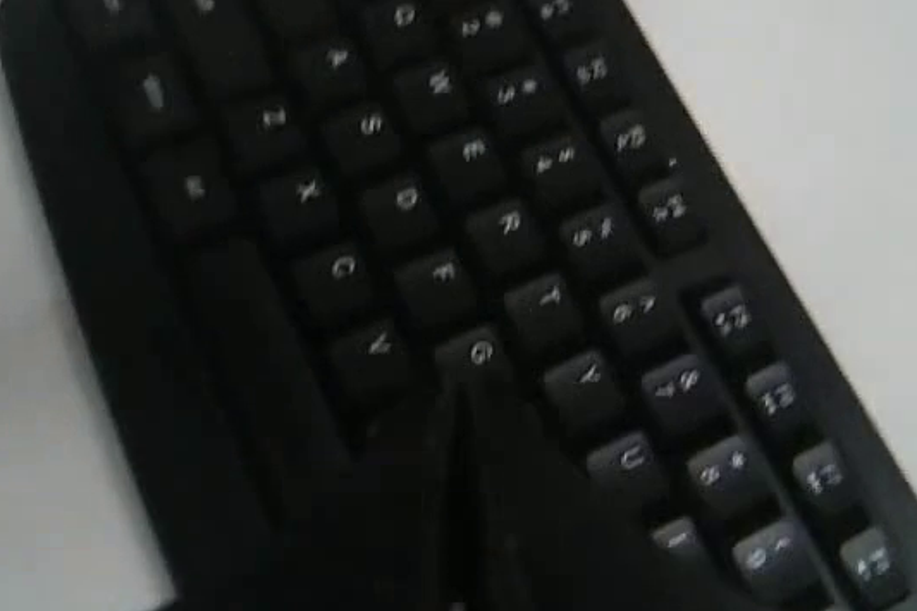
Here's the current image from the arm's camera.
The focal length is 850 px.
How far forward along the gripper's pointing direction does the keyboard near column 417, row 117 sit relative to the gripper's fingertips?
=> approximately 0.086 meters
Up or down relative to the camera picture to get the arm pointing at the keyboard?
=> up
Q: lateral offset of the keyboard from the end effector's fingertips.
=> left by 0.007 meters
